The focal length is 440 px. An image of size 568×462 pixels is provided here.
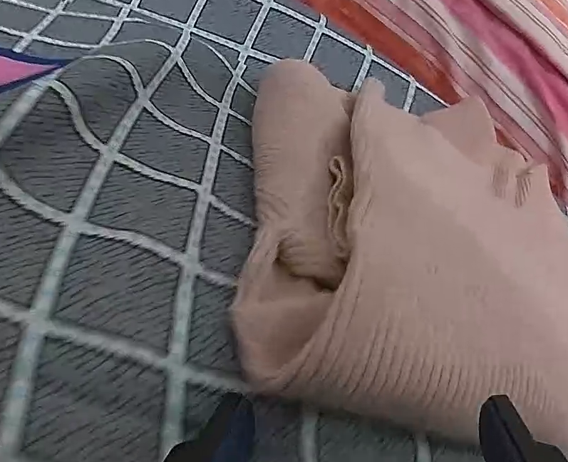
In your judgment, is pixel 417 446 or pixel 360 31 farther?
pixel 360 31

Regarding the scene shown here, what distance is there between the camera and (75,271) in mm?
119

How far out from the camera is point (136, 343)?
0.113m

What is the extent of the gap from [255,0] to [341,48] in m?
0.071

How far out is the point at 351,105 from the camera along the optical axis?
23.4cm

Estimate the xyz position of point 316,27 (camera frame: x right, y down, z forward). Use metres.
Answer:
(0.017, -0.146, 0.291)

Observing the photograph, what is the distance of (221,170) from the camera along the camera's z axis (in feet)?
0.626

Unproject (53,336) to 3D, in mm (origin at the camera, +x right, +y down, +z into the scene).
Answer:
(-61, 25, 101)

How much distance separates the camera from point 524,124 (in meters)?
0.384

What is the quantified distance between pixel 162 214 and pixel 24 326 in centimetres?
6.7

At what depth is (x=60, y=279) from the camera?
0.114 meters

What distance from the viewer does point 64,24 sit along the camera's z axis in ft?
0.674

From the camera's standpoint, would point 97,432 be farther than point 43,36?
No

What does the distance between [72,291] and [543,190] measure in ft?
1.210

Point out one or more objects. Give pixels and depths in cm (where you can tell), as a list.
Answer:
- grey checked bed cover (17, 259): 11.0 cm
- pale pink ribbed knit garment (445, 280)

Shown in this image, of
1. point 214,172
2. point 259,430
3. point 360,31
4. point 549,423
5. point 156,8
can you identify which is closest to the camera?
point 259,430

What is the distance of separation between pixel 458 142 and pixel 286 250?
0.202m

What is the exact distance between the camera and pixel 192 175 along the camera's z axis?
7.02 inches
